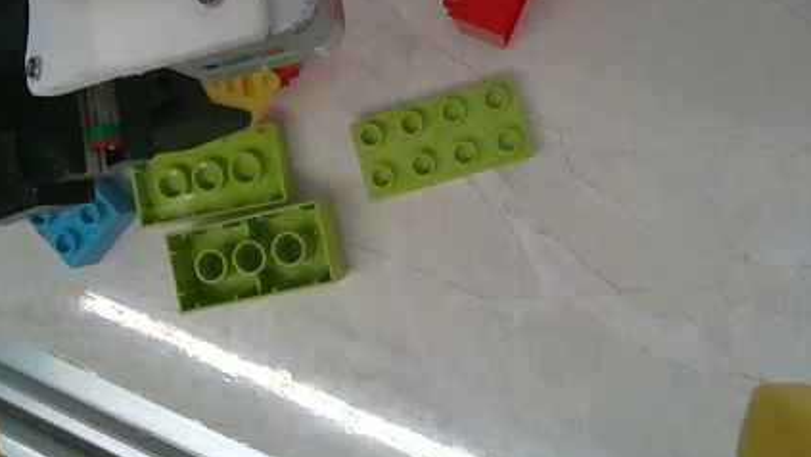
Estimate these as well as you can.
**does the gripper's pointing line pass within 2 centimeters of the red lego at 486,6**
no

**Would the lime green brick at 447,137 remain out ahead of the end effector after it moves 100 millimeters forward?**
yes

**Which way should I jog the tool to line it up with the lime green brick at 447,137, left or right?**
Easy: right.

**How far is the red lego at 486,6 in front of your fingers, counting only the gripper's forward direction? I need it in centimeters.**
18.6 centimeters or so.

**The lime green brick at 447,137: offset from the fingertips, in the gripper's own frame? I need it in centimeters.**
Go 3.3 centimeters to the right, 4.9 centimeters down and 18.6 centimeters forward.

